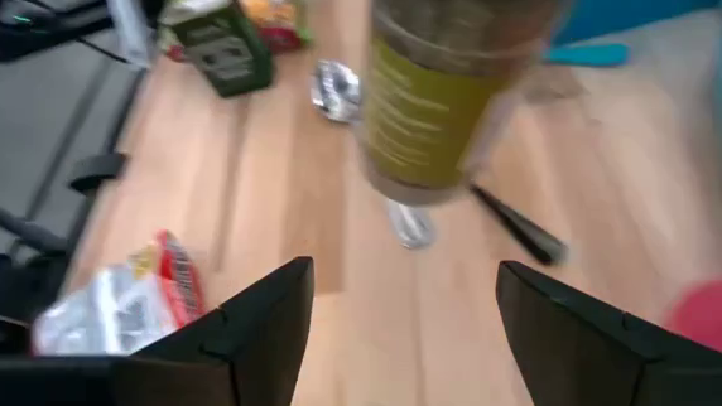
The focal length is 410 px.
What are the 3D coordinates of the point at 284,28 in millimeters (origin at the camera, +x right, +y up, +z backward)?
(-69, 159, -376)

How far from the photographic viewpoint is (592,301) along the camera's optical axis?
0.253 ft

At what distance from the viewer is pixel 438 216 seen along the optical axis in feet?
0.844

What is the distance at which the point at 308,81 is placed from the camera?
366 mm

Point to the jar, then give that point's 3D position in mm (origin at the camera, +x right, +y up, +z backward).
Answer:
(451, 85), at (20, 26, -89)

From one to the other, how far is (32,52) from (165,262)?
1.654ft

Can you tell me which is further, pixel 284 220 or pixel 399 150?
pixel 284 220

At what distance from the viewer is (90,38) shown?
1.845ft

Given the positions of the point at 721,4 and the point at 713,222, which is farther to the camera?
the point at 721,4

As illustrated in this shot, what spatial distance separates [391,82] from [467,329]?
161 mm

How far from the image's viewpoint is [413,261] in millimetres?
247

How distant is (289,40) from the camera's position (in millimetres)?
386

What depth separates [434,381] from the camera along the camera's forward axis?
8.21 inches

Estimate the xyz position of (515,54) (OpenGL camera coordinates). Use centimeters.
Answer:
(3.1, 3.0, -8.2)

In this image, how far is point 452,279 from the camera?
234 millimetres

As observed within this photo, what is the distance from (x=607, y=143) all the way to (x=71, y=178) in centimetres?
44.1

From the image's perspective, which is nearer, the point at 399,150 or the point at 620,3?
the point at 399,150

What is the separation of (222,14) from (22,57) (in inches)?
17.16
